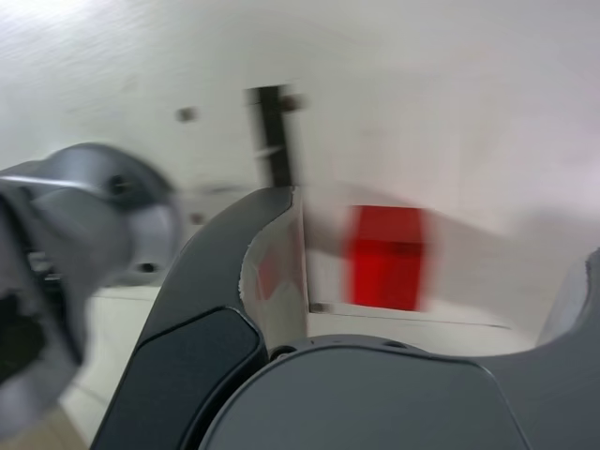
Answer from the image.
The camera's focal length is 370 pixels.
Operator: What distance separates the point at (68, 223) from the camera?
Robot: 19.5 cm.
Operator: Guess how far the point at (343, 130) is from the lens.
Robot: 19.3 cm.
Operator: Looking at this photo, is the point at (463, 200) or the point at (173, 337) farther from where the picture was taken?
Robot: The point at (463, 200).
